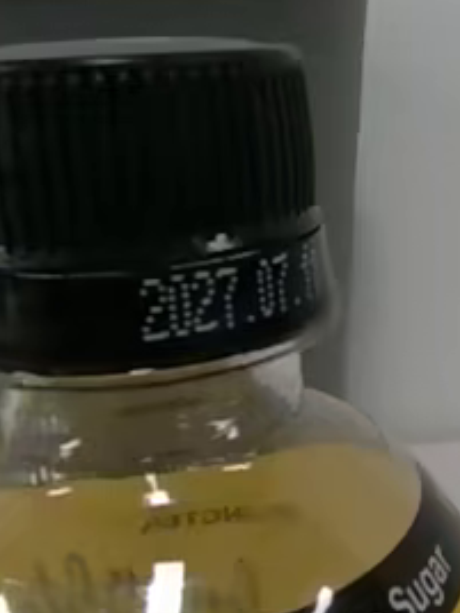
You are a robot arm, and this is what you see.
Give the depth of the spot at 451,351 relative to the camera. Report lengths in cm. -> 45.6 centimeters.
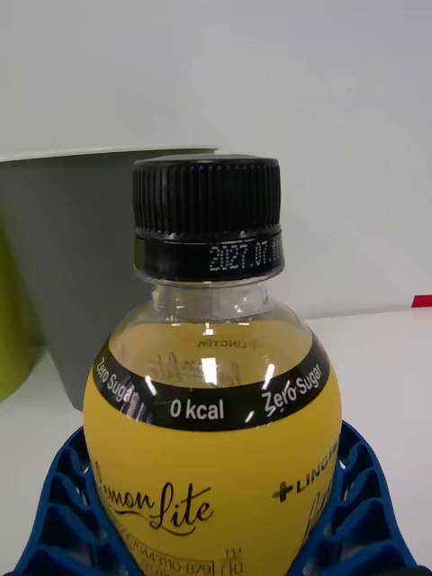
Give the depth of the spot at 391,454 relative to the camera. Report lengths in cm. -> 26.0 centimeters.
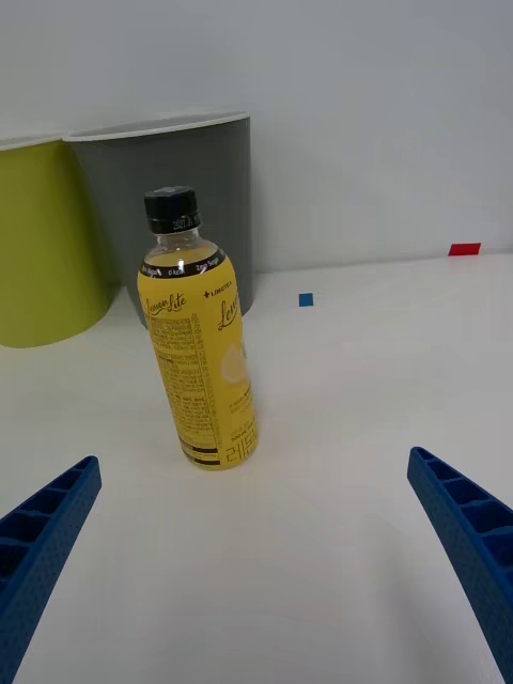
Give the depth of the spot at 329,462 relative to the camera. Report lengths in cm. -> 32.1 centimeters.
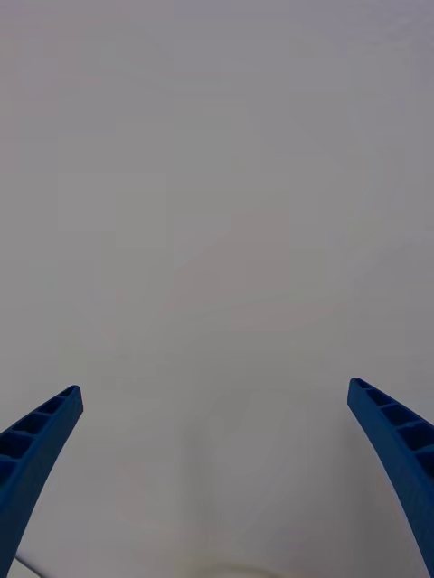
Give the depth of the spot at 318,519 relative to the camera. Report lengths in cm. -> 22.3 centimeters.
